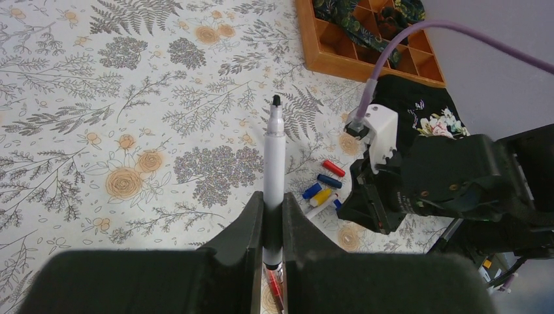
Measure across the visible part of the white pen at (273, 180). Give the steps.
Actual span ~ 7.9 cm
Edges: (271, 269), (276, 95)
Apparent span = sqrt((276 - 271)**2 + (269 - 95)**2) = 174 px
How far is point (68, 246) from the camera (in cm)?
29.3
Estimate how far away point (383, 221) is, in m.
0.339
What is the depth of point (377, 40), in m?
0.577
